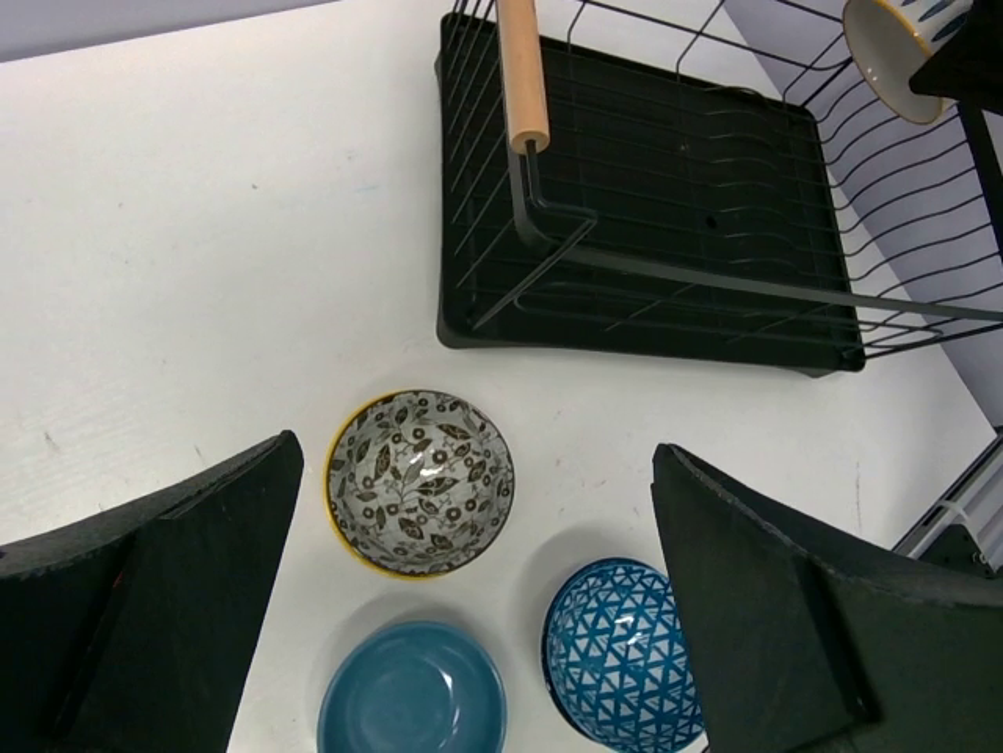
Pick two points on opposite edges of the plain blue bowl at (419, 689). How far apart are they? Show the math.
Actual size ≈ 10.9 cm
Edge pixels: (329, 687), (502, 687)
Size in the image = 502 − 329 = 173 px
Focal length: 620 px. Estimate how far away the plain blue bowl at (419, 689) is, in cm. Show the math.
Distance = focal length × actual size / size in the image = 620 × 10.9 / 173 = 39.1 cm
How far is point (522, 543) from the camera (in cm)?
46.7
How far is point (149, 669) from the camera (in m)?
0.09
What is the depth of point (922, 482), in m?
0.63
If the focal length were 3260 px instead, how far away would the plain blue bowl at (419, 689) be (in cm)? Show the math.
Distance = focal length × actual size / size in the image = 3260 × 10.9 / 173 = 205.4 cm
